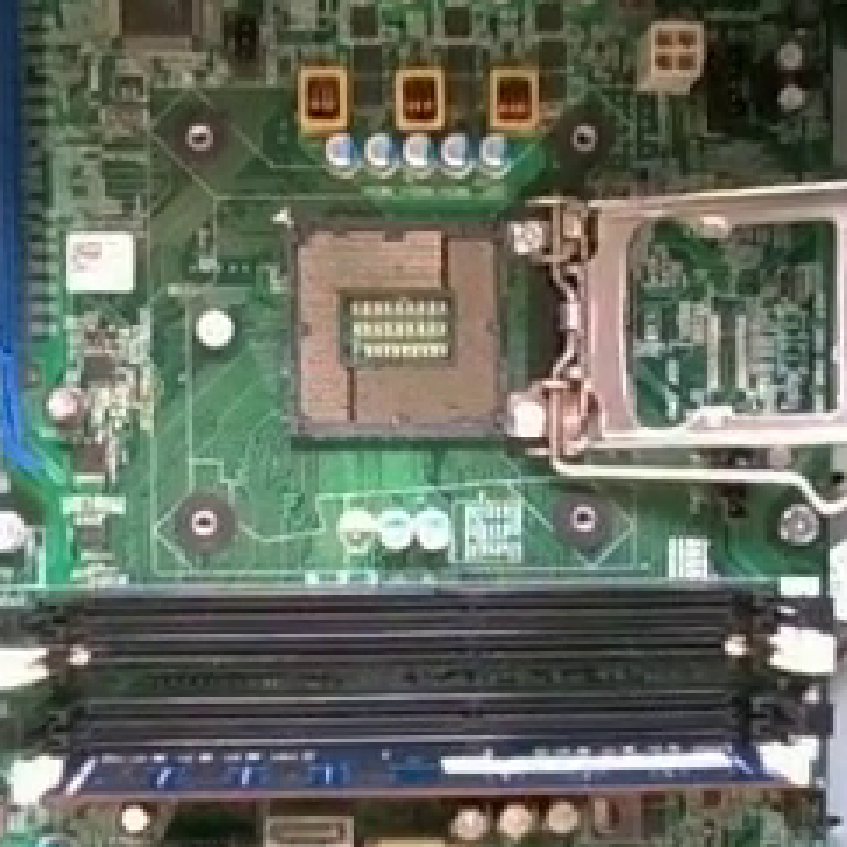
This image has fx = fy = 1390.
Judging from the image, how far is the motherboard @ (138, 110) from the square CPU socket @ (400, 344)? (in cm)

About 6.8cm

Report the depth value at the square CPU socket @ (400, 344). (in cm)

About 27.2cm

distance from camera to the motherboard? (in cm)

About 26.8cm

